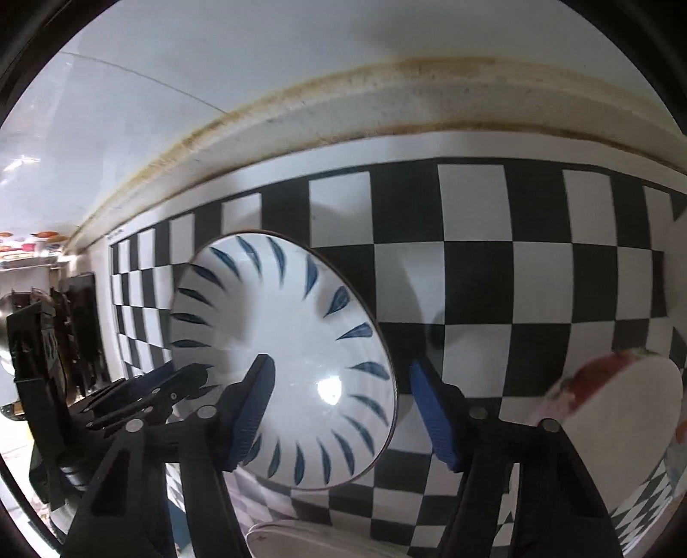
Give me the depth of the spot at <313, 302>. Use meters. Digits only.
0.152
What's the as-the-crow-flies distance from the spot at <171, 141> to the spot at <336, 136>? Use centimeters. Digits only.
11.3
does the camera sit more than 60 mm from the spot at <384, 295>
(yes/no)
Yes.
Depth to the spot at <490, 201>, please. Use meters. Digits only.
0.115
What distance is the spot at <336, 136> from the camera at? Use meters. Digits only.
0.135
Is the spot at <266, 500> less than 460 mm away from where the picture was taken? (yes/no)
Yes.
